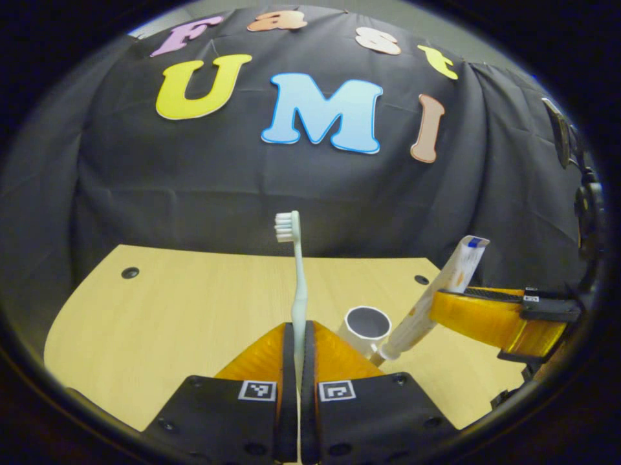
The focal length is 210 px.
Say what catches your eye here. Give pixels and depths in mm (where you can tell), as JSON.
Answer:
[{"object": "tube", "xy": [417, 320]}, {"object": "white cup", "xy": [367, 325]}, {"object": "pale blue toothbrush", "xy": [300, 303]}, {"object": "wooden desktop", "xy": [189, 310], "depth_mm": 387}]

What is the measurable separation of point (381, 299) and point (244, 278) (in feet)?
1.294

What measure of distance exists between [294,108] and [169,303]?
742 mm

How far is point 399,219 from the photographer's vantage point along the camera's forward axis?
0.769 metres

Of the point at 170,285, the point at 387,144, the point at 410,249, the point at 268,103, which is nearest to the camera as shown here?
the point at 170,285

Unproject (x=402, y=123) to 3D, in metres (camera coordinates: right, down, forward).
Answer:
(0.352, -0.469, 0.622)

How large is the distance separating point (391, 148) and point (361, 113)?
0.178m

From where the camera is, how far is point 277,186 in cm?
65.5

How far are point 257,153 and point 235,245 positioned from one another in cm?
37.3

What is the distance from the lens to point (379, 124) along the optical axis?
0.617 metres

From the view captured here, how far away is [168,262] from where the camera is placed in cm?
54.1

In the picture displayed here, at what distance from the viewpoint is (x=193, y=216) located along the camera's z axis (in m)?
0.640

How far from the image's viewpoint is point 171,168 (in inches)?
22.20

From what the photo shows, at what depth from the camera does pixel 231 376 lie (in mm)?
64

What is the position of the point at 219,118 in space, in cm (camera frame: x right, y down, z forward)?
(-29.0, -43.1, 53.5)

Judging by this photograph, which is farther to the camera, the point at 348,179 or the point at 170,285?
the point at 348,179

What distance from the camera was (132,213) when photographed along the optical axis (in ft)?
1.915

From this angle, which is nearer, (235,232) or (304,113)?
(304,113)
